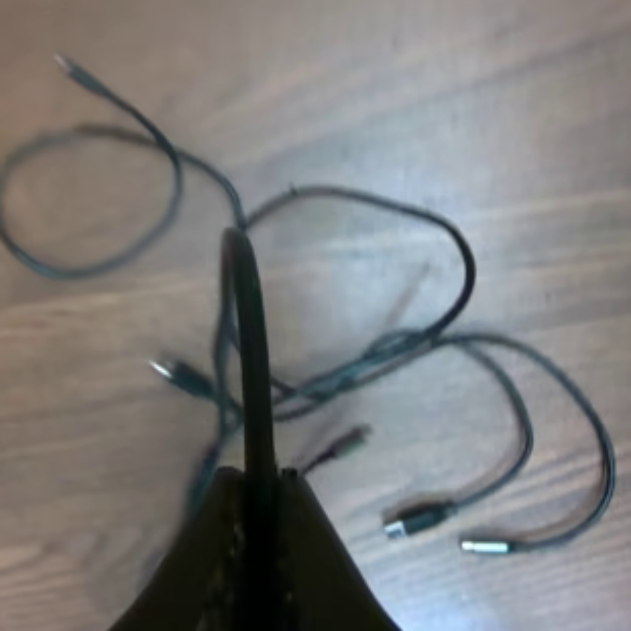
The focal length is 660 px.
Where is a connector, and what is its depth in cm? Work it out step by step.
Location: (422, 515)
Edge pixels: (385, 531), (453, 504)
Size in pixels = √((453 - 385)² + (531 - 504)²) = 73 px
Physical size ≈ 4.8 cm
Depth = focal length · physical size / size in pixels = 660 · 4.8 / 73 = 43.4 cm
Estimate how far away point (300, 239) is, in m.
0.447
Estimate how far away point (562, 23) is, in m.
0.442
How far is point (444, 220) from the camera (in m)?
0.441
